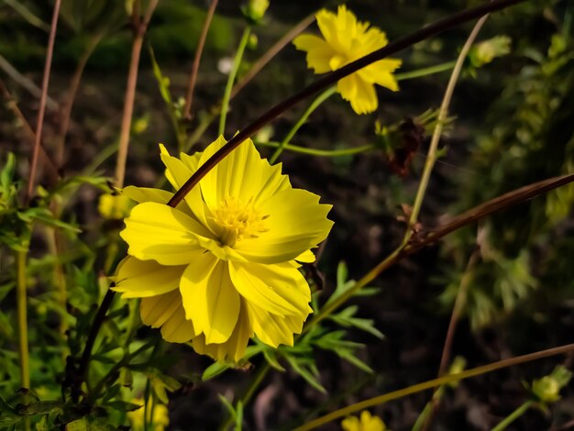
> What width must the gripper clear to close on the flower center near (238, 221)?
About 1.2 cm
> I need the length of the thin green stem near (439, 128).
About 7.0 cm
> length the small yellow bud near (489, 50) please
About 1.4 cm
